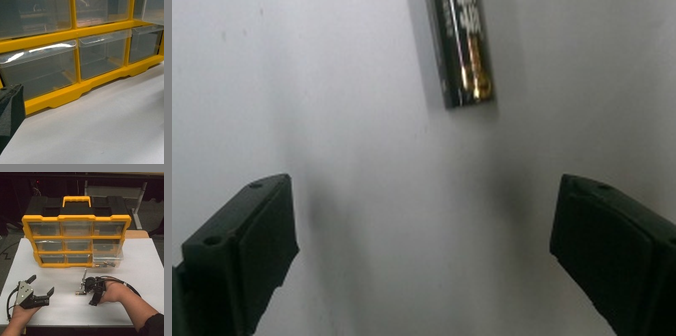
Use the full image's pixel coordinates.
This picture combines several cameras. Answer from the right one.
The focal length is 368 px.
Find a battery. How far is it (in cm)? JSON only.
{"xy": [464, 49], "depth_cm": 9.3}
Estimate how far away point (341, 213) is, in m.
0.115
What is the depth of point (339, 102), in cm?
10.9
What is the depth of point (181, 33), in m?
0.106
